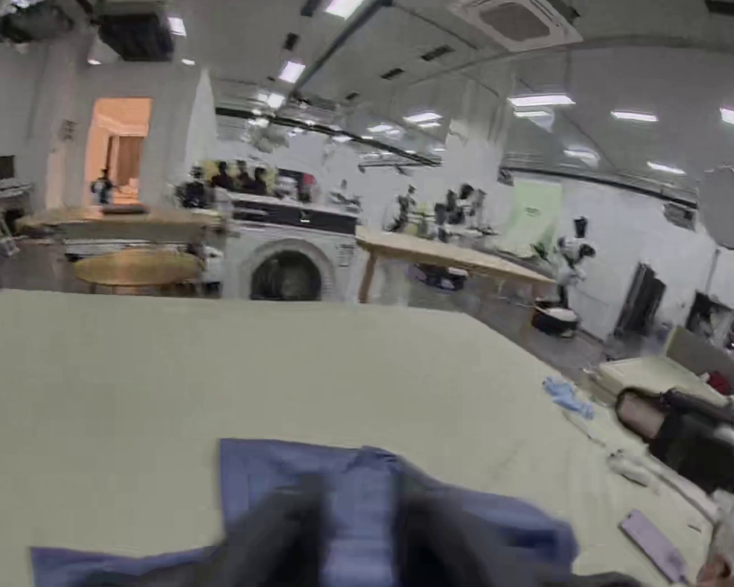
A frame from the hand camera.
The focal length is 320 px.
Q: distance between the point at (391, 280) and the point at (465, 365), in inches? My estimate is 158.4 in.
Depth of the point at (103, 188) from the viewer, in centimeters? Depth: 234.0 cm.
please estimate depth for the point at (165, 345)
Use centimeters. It's about 55.6 cm away.
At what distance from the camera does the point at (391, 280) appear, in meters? Roughly 4.800 m from the viewpoint.
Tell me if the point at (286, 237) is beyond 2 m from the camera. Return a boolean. false
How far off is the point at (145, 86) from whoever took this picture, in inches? It's 157.8 in away.
